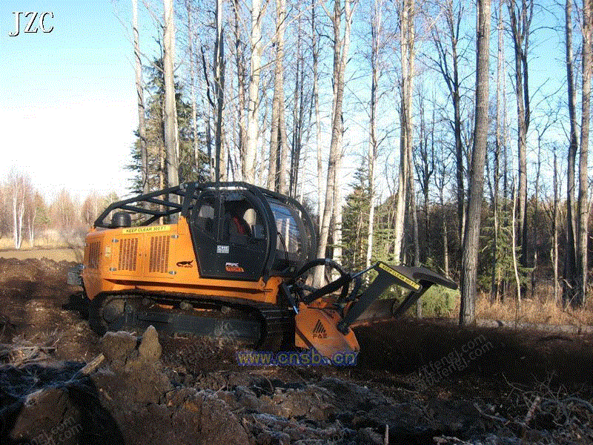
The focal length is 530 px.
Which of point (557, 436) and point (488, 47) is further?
point (488, 47)

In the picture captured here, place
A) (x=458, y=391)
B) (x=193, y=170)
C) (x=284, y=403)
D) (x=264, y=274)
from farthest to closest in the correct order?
1. (x=193, y=170)
2. (x=264, y=274)
3. (x=458, y=391)
4. (x=284, y=403)

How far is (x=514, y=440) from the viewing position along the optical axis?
151 inches

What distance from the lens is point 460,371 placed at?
763 cm

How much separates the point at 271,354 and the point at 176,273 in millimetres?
2144

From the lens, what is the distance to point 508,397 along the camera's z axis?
5387 mm

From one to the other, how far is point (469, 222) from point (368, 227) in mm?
10357

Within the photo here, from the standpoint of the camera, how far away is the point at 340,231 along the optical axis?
19234mm

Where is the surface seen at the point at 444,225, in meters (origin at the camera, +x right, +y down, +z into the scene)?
(8.79, 0.15, 31.23)

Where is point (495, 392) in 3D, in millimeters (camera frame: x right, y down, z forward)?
(2566, 2193, 6773)

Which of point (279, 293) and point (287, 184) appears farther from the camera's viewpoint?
point (287, 184)

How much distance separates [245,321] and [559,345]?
4.92 meters

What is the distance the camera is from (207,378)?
589 centimetres

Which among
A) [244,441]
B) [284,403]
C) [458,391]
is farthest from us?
[458,391]

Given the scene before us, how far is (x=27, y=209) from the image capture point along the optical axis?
160 ft

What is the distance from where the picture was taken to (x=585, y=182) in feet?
52.3

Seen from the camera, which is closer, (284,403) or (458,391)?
(284,403)

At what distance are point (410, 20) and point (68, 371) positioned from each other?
1777 cm

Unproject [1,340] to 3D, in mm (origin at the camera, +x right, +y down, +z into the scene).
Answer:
(-4757, 1904, 8461)

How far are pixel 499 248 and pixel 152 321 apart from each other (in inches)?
606

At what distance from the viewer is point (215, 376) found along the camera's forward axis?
602 centimetres

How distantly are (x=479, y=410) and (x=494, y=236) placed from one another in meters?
14.9

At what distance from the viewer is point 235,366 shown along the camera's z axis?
7641mm
